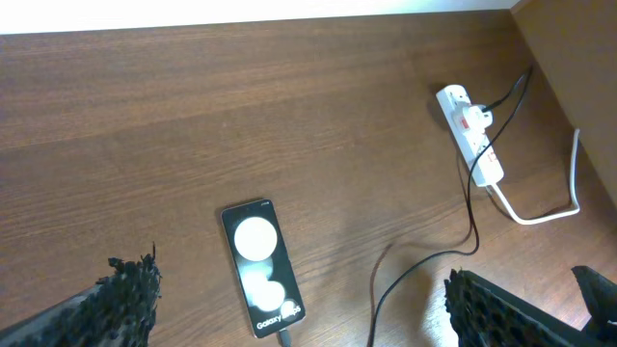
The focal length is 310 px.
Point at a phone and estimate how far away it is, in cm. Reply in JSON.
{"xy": [271, 290], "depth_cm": 40.1}
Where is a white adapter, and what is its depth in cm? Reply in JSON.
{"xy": [468, 120], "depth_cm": 56.8}
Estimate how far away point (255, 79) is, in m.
0.488
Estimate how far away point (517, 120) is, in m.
0.712
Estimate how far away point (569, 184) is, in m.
0.718
